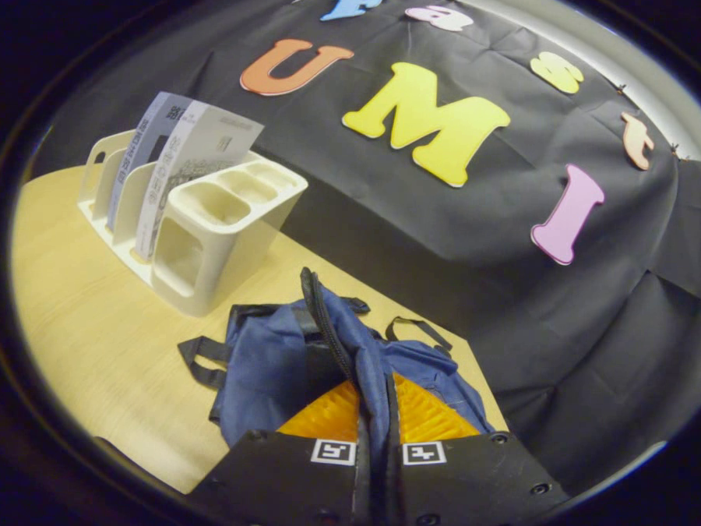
Along the viewing direction, how far away is the spot at pixel column 545, row 361 (cm)?
59.4
Checking: how far is the spot at pixel column 538, row 192 from my camera right now (cm)?
50.7
I want to know how far the spot at pixel column 344, row 176 is from the camera. Report lengths in cm.
61.0
depth from camera for the spot at pixel column 554, row 361
Report lengths in cm.
58.3
Is the spot at pixel column 234, row 190 in front of the spot at pixel column 482, row 173, as seen from the camera? (yes/no)
Yes
